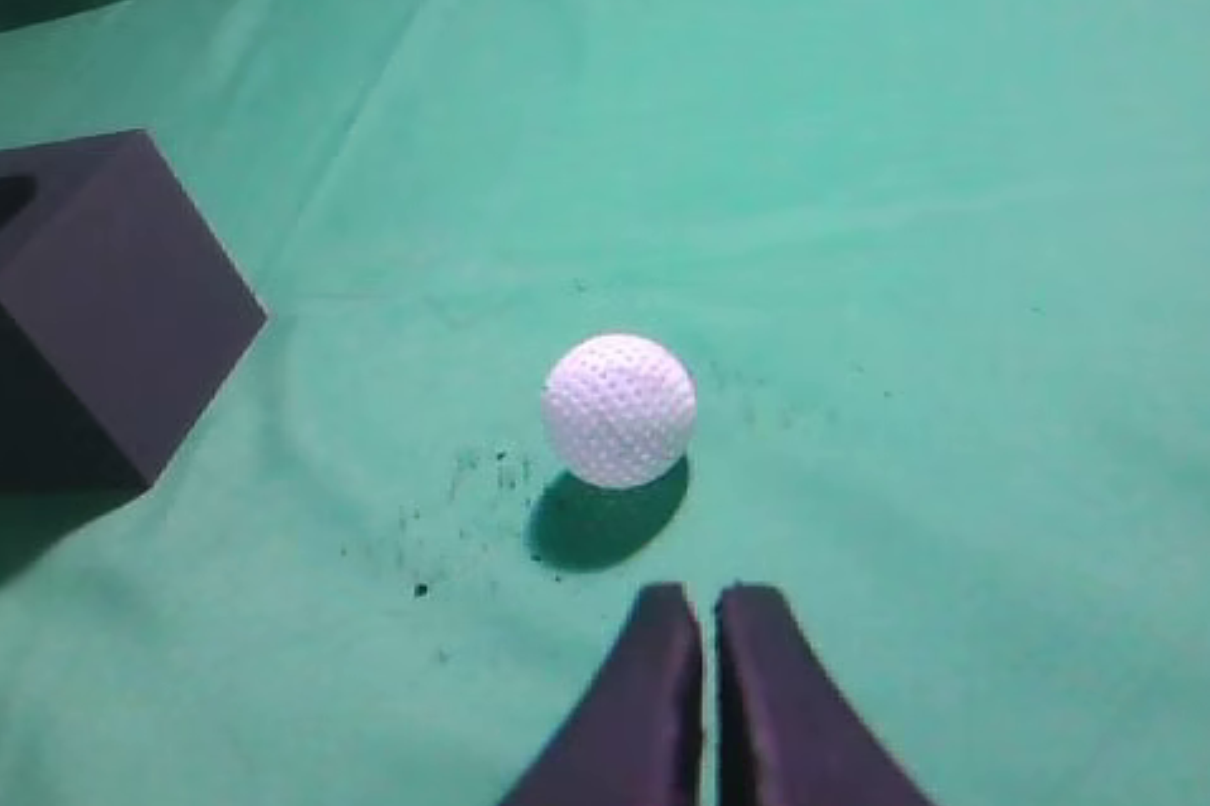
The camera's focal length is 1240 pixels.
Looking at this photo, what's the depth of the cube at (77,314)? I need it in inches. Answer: 14 inches.
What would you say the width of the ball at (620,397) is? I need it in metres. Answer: 0.04 metres.
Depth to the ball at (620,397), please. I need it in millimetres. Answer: 299 millimetres.
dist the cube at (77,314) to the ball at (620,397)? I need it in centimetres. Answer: 17 centimetres.
